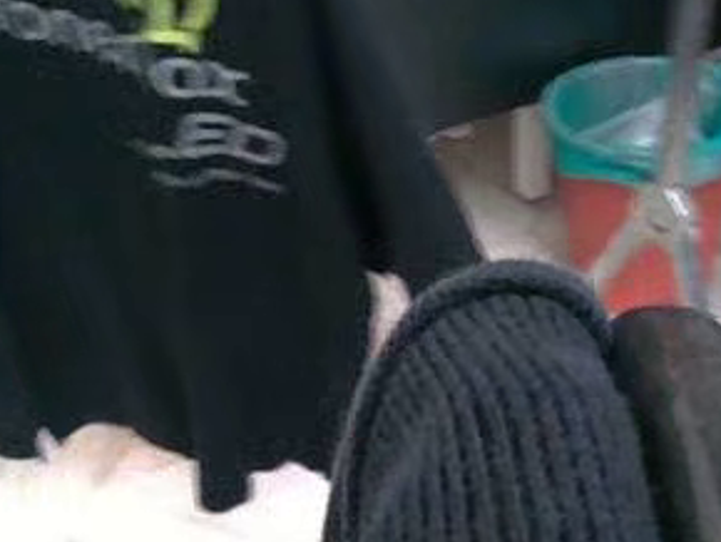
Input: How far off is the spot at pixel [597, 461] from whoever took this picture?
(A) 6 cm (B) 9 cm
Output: A
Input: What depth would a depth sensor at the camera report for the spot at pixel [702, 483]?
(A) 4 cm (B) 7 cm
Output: B
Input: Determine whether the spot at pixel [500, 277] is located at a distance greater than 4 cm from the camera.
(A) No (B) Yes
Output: B
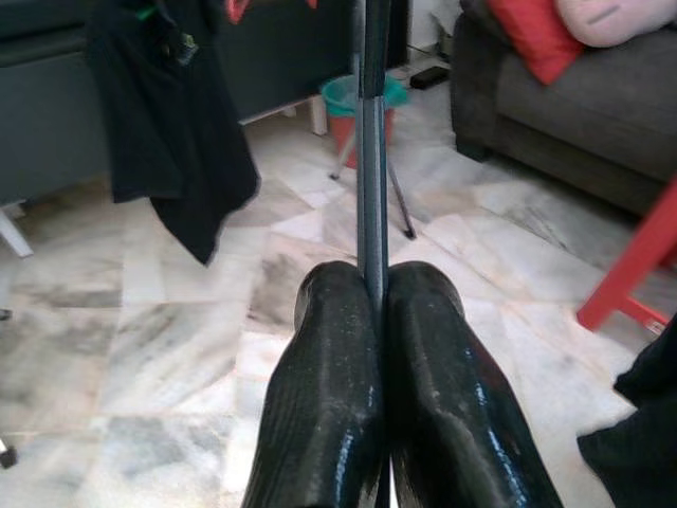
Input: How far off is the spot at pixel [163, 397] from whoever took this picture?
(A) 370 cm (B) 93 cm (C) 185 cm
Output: B
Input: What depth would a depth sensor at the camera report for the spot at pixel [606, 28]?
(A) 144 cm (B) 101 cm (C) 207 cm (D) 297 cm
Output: B
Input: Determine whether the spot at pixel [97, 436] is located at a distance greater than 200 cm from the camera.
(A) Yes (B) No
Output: B
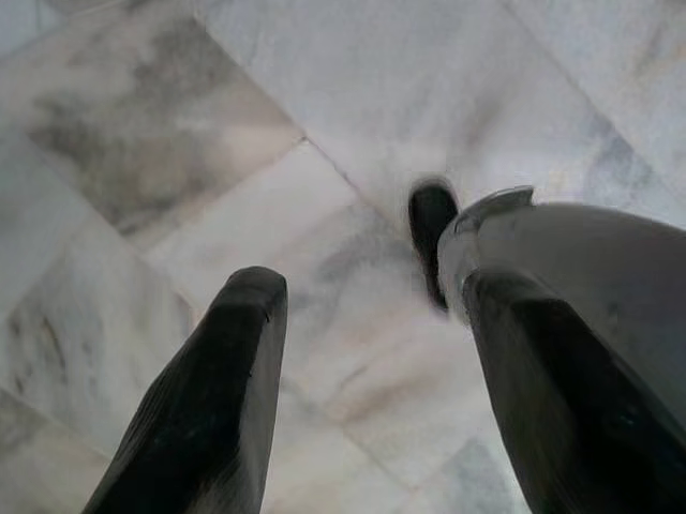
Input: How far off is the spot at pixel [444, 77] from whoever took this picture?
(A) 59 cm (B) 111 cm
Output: A
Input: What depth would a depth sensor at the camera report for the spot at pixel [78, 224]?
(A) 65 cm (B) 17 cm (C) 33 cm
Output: A
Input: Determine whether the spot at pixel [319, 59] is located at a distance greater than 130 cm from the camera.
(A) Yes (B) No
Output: B
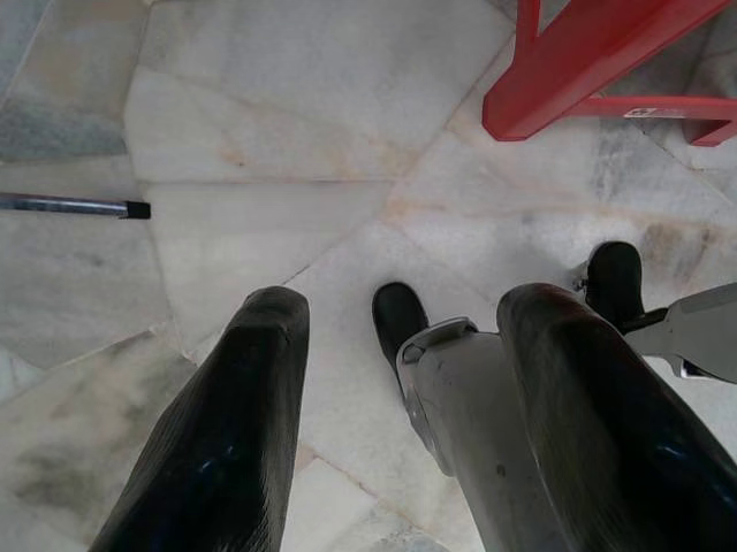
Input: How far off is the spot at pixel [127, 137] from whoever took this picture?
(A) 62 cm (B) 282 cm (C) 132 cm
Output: A
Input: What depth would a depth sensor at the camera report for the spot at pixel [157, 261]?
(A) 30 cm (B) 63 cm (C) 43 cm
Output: B
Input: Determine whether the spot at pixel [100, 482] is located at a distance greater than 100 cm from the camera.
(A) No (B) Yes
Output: A
